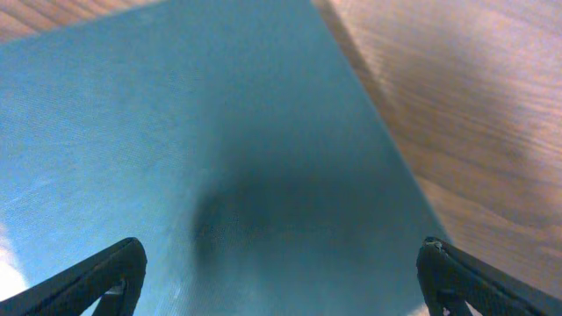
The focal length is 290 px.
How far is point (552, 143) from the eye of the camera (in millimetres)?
244

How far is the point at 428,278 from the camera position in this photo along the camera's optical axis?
87 mm

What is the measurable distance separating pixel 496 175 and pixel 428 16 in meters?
0.15

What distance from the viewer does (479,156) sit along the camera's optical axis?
24.1cm

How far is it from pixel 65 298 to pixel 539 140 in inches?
13.06

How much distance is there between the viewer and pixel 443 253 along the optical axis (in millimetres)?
81

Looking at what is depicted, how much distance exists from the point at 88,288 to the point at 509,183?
296mm

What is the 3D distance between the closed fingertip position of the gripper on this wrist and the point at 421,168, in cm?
18.9

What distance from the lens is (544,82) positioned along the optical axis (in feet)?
0.82

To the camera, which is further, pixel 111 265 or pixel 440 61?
pixel 440 61

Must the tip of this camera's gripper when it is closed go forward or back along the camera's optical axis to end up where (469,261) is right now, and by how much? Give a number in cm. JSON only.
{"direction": "back", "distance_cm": 2.0}

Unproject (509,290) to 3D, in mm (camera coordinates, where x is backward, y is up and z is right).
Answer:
(-61, -29, 50)

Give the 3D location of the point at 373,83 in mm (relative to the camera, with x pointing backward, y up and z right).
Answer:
(-248, 64, 83)

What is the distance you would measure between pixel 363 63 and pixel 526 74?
0.15 meters

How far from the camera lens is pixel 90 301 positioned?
72mm

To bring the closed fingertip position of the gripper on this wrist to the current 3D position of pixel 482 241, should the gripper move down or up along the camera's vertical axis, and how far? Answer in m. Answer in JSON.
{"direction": "down", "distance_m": 0.035}

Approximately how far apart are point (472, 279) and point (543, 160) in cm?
25.2

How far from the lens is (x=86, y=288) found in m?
0.07

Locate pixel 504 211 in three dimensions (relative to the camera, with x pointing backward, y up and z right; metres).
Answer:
(-0.236, -0.046, 0.189)

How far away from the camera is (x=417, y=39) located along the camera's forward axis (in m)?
0.26

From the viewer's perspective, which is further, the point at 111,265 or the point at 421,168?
the point at 421,168

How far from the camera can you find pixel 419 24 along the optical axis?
257 millimetres

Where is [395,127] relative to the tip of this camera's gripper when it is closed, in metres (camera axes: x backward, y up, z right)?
(-0.149, 0.060, 0.100)

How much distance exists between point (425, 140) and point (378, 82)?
6.4 centimetres

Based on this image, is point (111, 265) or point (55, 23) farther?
point (55, 23)
